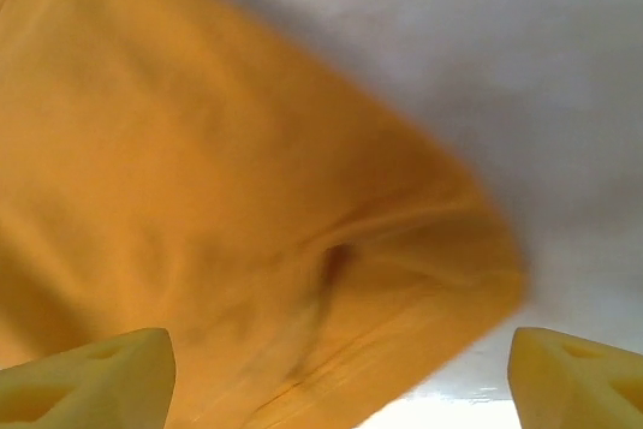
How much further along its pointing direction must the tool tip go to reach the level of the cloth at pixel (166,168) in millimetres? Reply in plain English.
Along the tool axis, the cloth sits beyond the tool tip by 88 mm.

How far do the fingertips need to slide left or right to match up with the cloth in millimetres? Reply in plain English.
With respect to the gripper tips, the lateral displacement of the cloth is 64 mm left.

